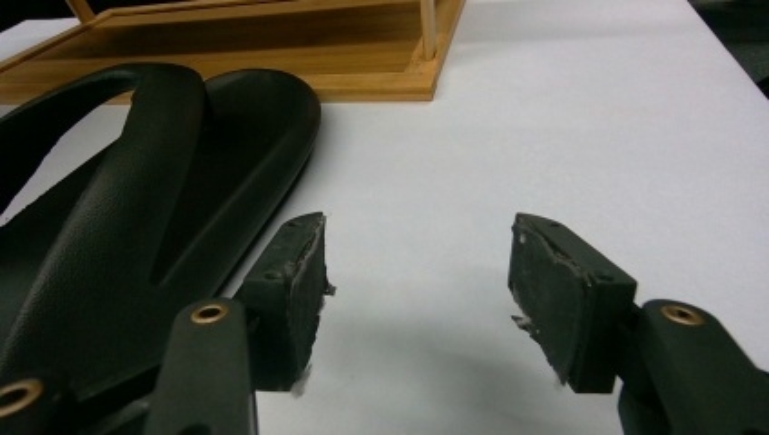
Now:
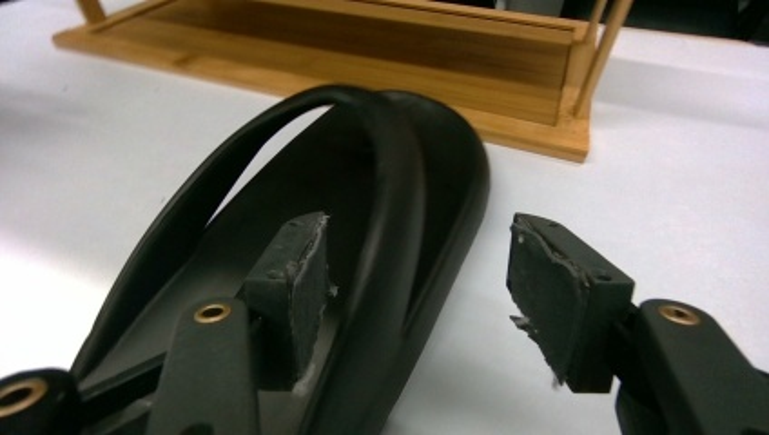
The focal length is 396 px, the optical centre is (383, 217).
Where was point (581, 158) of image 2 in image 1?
[429, 96]
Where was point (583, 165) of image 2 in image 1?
[431, 103]
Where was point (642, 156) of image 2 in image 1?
[493, 83]
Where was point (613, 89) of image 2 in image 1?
[478, 30]
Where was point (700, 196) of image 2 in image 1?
[542, 107]
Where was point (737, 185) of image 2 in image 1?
[580, 90]
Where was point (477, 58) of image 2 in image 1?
[347, 30]
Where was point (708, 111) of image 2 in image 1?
[566, 30]
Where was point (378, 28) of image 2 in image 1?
[257, 23]
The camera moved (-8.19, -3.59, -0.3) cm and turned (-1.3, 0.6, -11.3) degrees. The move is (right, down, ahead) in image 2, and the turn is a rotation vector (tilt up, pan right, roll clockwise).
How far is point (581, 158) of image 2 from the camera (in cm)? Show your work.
In image 1: (429, 96)
Lens distortion: small
Corrected for the turn = (429, 96) rotated by (1.3, -0.6, 11.3) degrees = (449, 97)
Shift in x = 449 - 581 = -132 px
Pixels from centre = 449 - 383 = 66 px
Depth = (focal length · move right - pixels from centre · move ahead) / shift = (396 · (-8.19) - 66 · (-0.3)) / (-132) = (-3243.24 - (-19.8)) / (-132) = -3223.44 / (-132) = 24.4 cm
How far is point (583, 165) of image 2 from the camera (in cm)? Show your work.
In image 1: (431, 103)
Lens distortion: small
Corrected for the turn = (431, 103) rotated by (1.3, -0.6, 11.3) degrees = (450, 105)
Shift in x = 450 - 583 = -133 px
Pixels from centre = 450 - 383 = 67 px
Depth = (focal length · move right - pixels from centre · move ahead) / shift = (396 · (-8.19) - 67 · (-0.3)) / (-133) = (-3243.24 - (-20.1)) / (-133) = -3223.14 / (-133) = 24.2 cm
